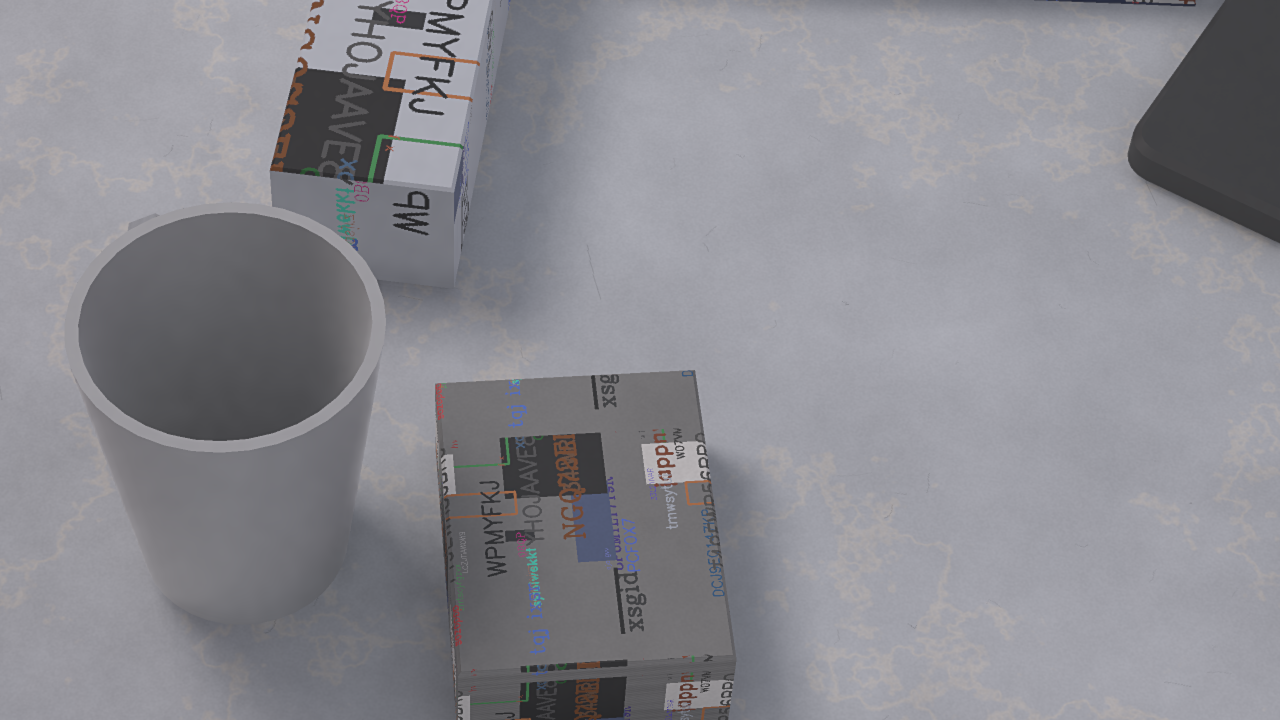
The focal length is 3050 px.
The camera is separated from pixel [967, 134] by 82 centimetres.
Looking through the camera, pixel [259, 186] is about 80 centimetres away.
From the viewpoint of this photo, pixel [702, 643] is 69 centimetres away.
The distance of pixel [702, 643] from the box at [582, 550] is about 4 centimetres.
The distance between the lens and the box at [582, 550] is 70 centimetres.
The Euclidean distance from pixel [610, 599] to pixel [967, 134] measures 20 centimetres.
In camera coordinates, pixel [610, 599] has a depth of 69 centimetres.
